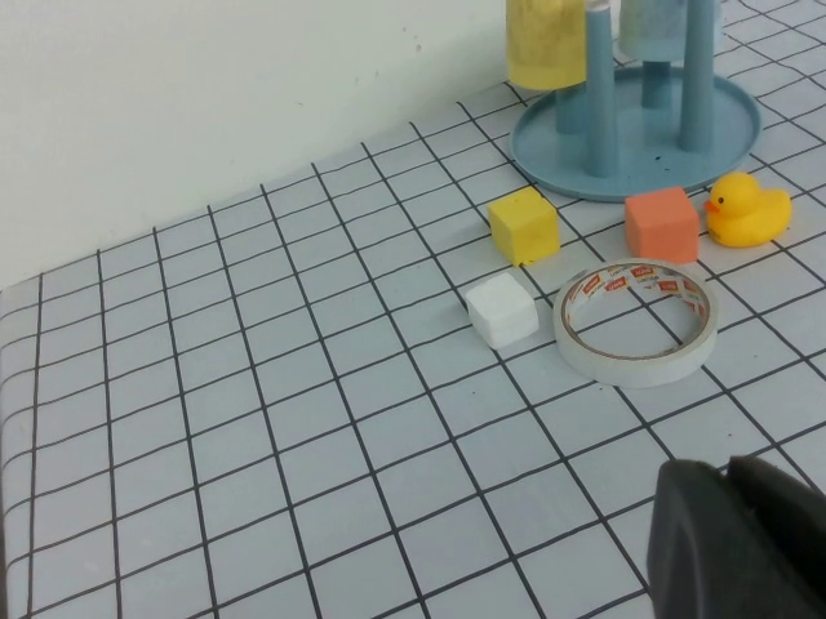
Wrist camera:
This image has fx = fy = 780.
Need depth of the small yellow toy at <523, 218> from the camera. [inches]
20.5
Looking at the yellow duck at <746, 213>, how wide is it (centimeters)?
4.9
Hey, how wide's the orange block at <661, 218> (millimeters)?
44
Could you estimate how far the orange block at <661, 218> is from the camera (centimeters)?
49.2
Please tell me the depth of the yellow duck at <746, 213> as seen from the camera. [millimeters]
496
